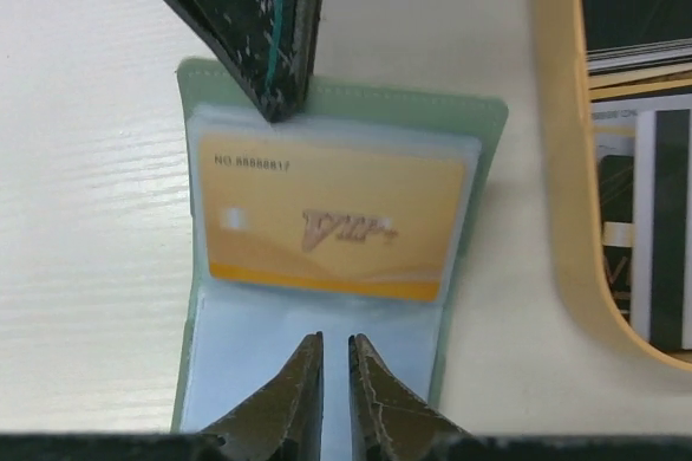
Question: Tell me how much farther the gripper must advance to line up with the gold VIP card seen at (333, 215). Answer in inches.
Answer: 1.8 in

